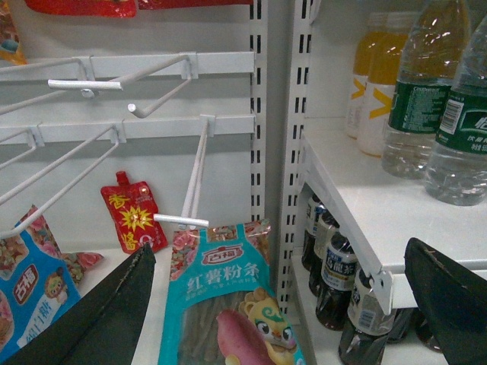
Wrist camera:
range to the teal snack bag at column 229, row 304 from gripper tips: 38.2 cm
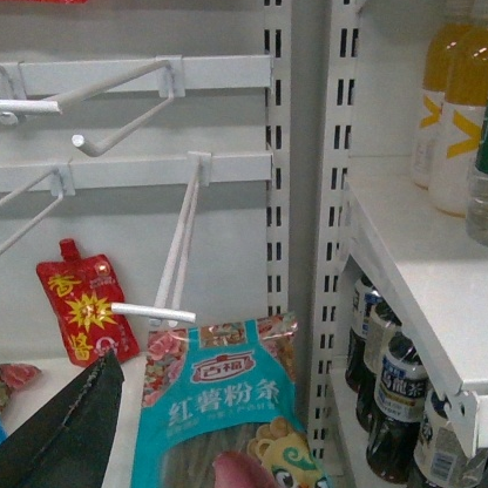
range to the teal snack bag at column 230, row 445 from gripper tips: 38.7 cm
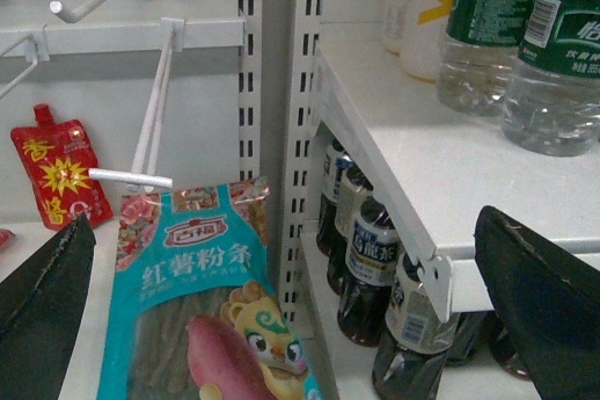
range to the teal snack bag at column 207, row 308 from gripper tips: 38.1 cm
